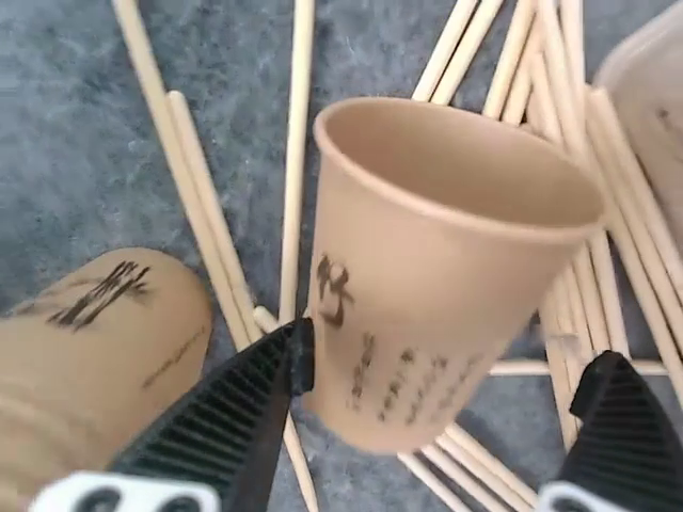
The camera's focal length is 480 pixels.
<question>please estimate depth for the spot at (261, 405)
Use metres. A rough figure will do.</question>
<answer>0.10 metres</answer>
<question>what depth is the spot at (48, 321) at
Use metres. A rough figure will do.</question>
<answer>0.12 metres</answer>
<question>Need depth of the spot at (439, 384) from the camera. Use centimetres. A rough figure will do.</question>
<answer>13 centimetres</answer>
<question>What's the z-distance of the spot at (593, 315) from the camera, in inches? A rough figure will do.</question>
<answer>7 inches</answer>
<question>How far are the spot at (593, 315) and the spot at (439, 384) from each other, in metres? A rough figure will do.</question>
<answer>0.09 metres</answer>
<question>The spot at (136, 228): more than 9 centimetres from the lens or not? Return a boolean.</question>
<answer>True</answer>
